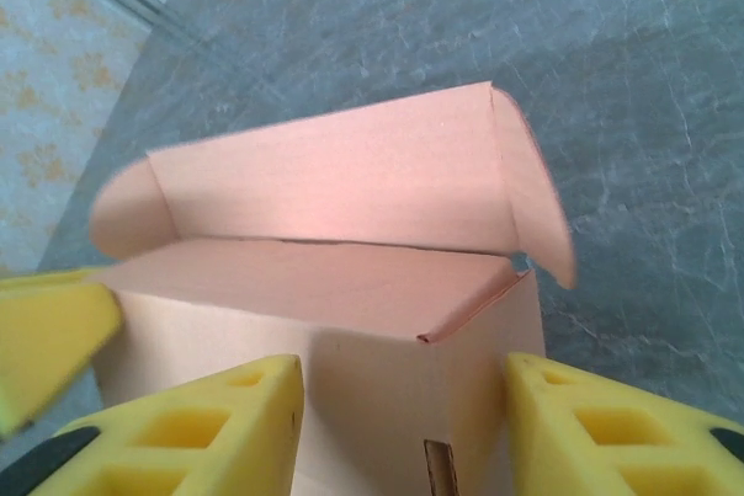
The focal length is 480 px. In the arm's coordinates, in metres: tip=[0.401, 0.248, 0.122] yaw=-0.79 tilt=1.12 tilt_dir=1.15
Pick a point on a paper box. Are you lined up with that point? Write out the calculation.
Paper box: pixel (343, 240)
Spot straight below the gripper: (401, 377)
Error right in the image ≈ -0.032 m
Error up in the image ≈ 0.044 m
Image right, in the arm's axes = (cos(yaw), sin(yaw)) = (cos(-0.79), sin(-0.79)) = (0.704, -0.710)
Image up, in the arm's axes = (-sin(yaw), cos(yaw)) = (0.710, 0.704)
Move = error right · image right + error up · image up = -0.032 · (0.704, -0.710) + 0.044 · (0.710, 0.704) = (0.009, 0.054) m
New position = tip + move = (0.401, 0.248) + (0.009, 0.054) = (0.410, 0.302) m
Length of the move = √(0.009² + 0.054²) = 0.055 m
Lined up (within 0.02 m)? 0.055 ≥ 0.02, so no
